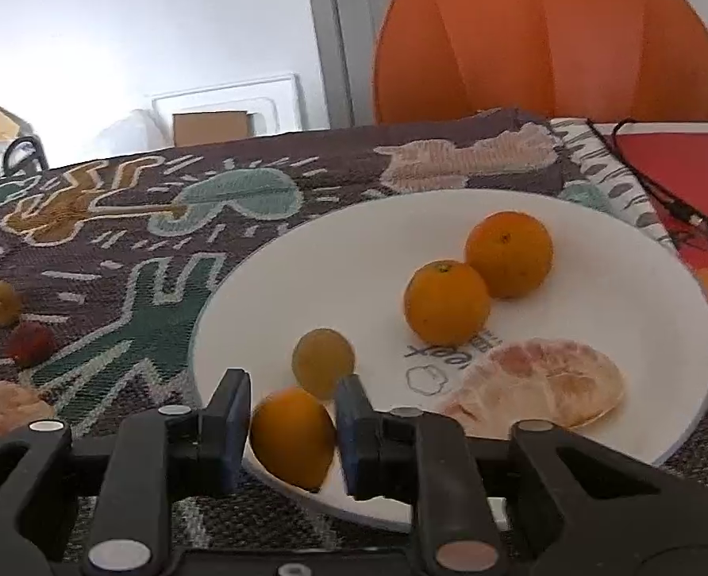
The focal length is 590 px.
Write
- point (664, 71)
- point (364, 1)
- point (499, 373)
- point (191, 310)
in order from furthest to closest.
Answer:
point (364, 1)
point (664, 71)
point (191, 310)
point (499, 373)

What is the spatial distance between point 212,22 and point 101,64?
1.309ft

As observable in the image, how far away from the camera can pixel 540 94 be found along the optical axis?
2.407 feet

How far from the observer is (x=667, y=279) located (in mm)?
225

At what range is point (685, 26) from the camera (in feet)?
2.064

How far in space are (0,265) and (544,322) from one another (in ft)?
1.202

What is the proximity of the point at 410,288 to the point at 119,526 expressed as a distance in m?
0.203

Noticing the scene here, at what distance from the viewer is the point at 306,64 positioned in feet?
5.416

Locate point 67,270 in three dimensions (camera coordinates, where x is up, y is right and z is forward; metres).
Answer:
(0.010, -0.190, 0.362)

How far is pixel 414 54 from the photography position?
2.253 ft

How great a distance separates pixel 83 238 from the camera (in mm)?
407

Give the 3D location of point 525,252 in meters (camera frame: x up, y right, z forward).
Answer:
(0.015, 0.078, 0.261)

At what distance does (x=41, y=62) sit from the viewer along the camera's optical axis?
1659mm

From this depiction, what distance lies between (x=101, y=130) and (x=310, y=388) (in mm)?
1835

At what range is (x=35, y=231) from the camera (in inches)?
16.96

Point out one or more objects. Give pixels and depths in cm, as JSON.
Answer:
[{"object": "round white plate", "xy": [667, 306], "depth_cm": 21.7}, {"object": "small orange citrus fruit", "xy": [293, 437], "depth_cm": 11.4}]

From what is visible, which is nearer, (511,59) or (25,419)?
(25,419)

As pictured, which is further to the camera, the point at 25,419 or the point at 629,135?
the point at 629,135
